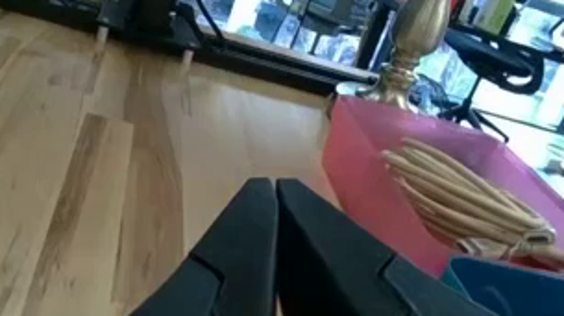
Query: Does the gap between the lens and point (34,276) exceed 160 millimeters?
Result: Yes.
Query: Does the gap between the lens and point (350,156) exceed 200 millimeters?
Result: Yes.
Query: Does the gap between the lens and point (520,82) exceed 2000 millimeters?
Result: Yes.
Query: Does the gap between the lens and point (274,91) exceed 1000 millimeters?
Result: No.
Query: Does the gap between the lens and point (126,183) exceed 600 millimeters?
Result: No.
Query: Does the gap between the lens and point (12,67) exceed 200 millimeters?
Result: Yes.
